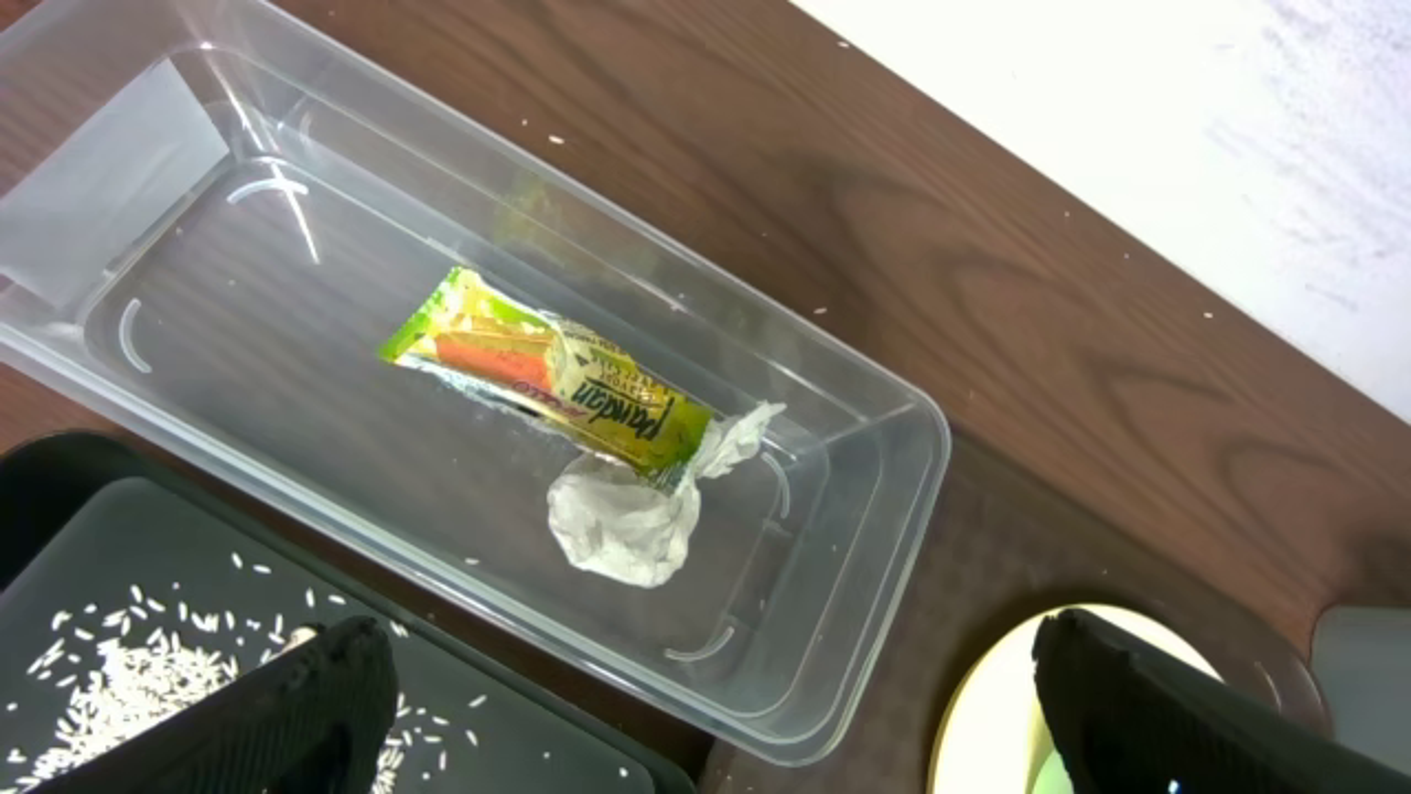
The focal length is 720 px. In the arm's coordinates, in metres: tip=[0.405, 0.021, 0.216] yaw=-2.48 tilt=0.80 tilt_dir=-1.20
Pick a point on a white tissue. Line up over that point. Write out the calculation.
White tissue: at (625, 526)
Where the gripper would land: (559, 631)
Offset right in the image ~ 0.021 m
Offset up in the image ~ 0.040 m
Image right, in the arm's axes = (cos(yaw), sin(yaw)) = (cos(-2.48), sin(-2.48)) = (-0.789, -0.614)
Image up, in the arm's axes = (-sin(yaw), cos(yaw)) = (0.614, -0.789)
Move = offset right * image right + offset up * image up = 0.021 * (-0.789, -0.614) + 0.040 * (0.614, -0.789) = (0.008, -0.044) m
Goal = tip + move = (0.405, 0.021) + (0.008, -0.044) = (0.413, -0.023) m
Distance to move = sqrt(0.008**2 + (-0.044)**2) = 0.045 m
Lined up before the move (within 0.02 m)? 0.045 >= 0.02, so no
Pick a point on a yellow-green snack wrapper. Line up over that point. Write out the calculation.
Yellow-green snack wrapper: at (525, 360)
Where the gripper would land: (559, 631)
Offset right in the image ~ -0.023 m
Offset up in the image ~ 0.108 m
Image right, in the arm's axes = (cos(yaw), sin(yaw)) = (cos(-2.48), sin(-2.48)) = (-0.789, -0.614)
Image up, in the arm's axes = (-sin(yaw), cos(yaw)) = (0.614, -0.789)
Move = offset right * image right + offset up * image up = -0.023 * (-0.789, -0.614) + 0.108 * (0.614, -0.789) = (0.084, -0.071) m
Goal = tip + move = (0.405, 0.021) + (0.084, -0.071) = (0.489, -0.050) m
Distance to move = sqrt(0.084**2 + (-0.071)**2) = 0.110 m
Lined up before the move (within 0.02 m)? 0.110 >= 0.02, so no
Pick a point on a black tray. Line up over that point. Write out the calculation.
Black tray: at (115, 528)
Where the gripper would land: (559, 631)
Offset right in the image ~ -0.165 m
Offset up in the image ~ 0.034 m
Image right, in the arm's axes = (cos(yaw), sin(yaw)) = (cos(-2.48), sin(-2.48)) = (-0.789, -0.614)
Image up, in the arm's axes = (-sin(yaw), cos(yaw)) = (0.614, -0.789)
Move = offset right * image right + offset up * image up = -0.165 * (-0.789, -0.614) + 0.034 * (0.614, -0.789) = (0.151, 0.074) m
Goal = tip + move = (0.405, 0.021) + (0.151, 0.074) = (0.556, 0.095) m
Distance to move = sqrt(0.151**2 + 0.074**2) = 0.168 m
Lined up before the move (within 0.02 m)? 0.168 >= 0.02, so no
